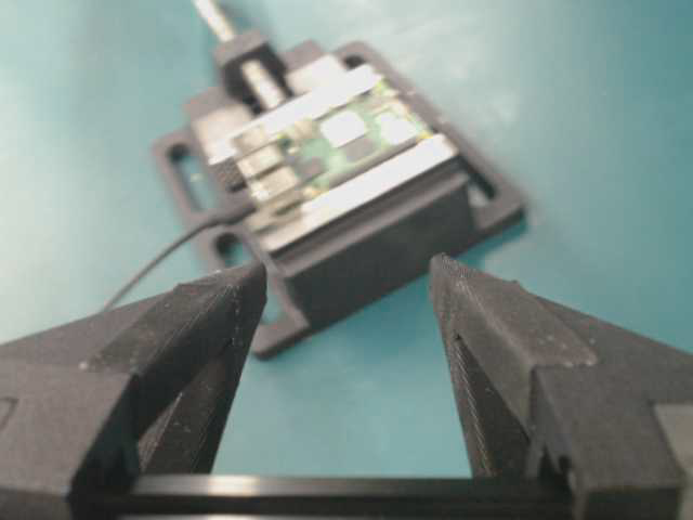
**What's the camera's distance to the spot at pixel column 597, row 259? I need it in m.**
About 0.330 m

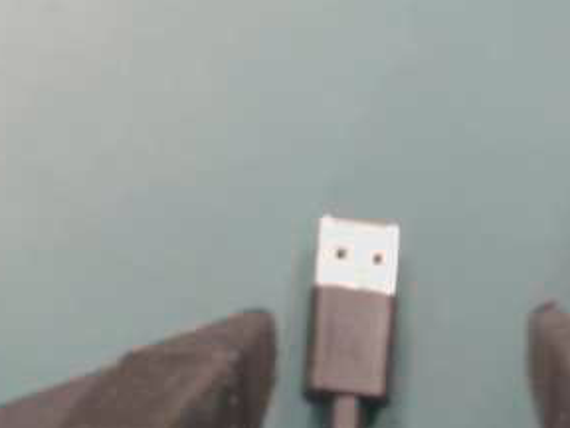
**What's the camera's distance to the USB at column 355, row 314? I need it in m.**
About 0.162 m

